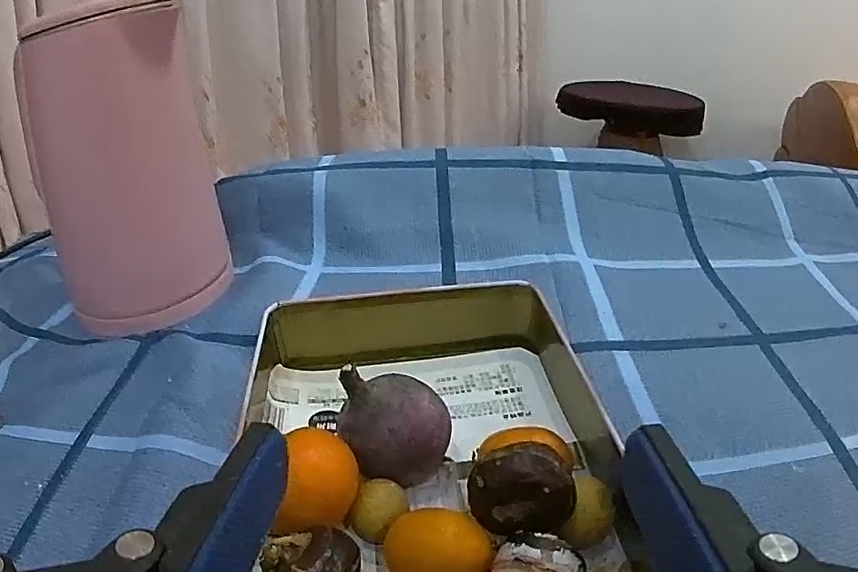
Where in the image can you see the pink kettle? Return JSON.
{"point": [119, 158]}
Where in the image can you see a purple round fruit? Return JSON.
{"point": [397, 427]}
